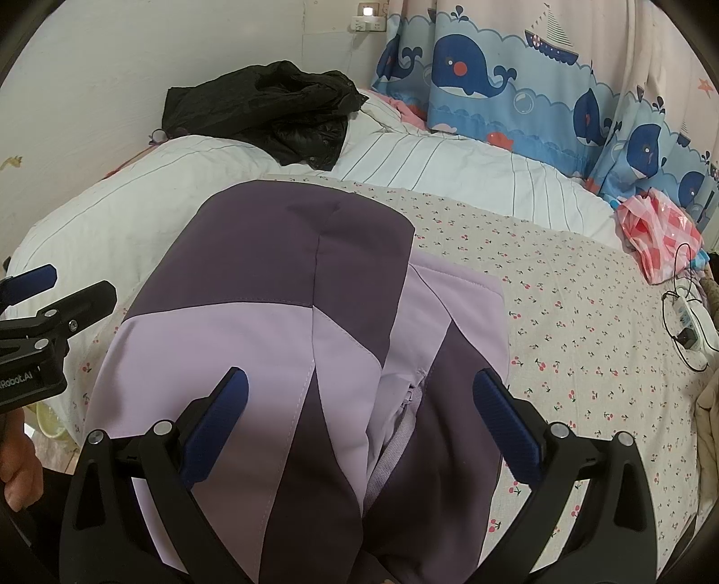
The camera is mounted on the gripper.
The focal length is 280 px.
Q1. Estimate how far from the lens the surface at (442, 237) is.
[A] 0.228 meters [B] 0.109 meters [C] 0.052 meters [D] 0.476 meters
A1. D

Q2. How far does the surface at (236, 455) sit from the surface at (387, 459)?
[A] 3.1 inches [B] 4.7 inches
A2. A

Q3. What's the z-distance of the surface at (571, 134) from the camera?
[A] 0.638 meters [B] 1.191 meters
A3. A

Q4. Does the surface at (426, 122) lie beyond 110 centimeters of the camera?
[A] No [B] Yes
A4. A

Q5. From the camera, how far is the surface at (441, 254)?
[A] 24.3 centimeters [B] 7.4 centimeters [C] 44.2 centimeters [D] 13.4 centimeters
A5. C

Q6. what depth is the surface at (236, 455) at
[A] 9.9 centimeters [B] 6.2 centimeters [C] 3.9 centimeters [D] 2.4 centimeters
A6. A

